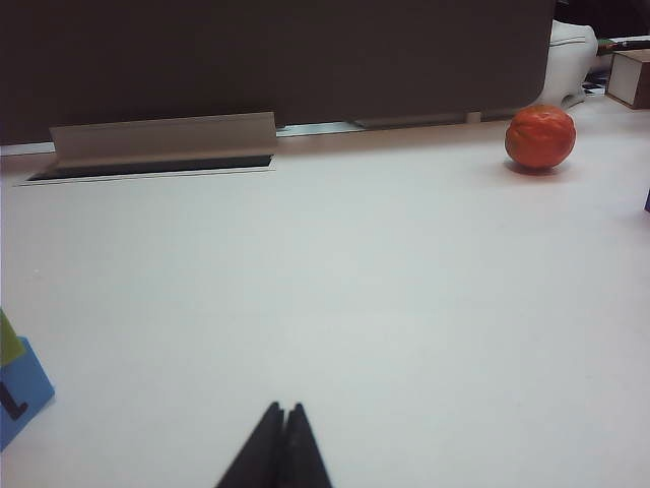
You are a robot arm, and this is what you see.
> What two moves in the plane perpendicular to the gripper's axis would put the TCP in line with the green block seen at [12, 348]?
left: 18.2cm, down: 11.5cm
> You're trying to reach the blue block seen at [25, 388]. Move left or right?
left
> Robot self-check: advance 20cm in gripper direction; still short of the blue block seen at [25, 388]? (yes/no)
no
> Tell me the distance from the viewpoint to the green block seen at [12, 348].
27.4cm
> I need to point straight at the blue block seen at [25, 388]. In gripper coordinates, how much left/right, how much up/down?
left: 18.5cm, down: 14.8cm
